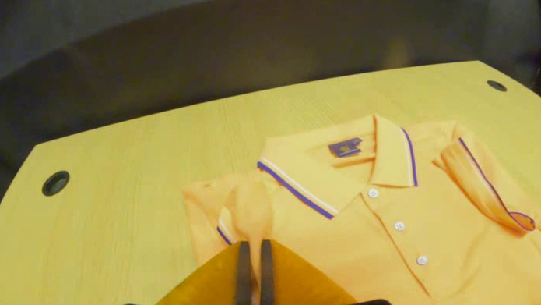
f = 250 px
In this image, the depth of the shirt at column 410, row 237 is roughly 18 cm.
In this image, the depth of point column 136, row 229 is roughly 22 cm.
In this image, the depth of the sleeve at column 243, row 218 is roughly 17 cm.
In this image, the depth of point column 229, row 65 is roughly 39 cm.
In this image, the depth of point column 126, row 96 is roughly 38 cm.
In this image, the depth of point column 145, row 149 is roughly 32 cm.
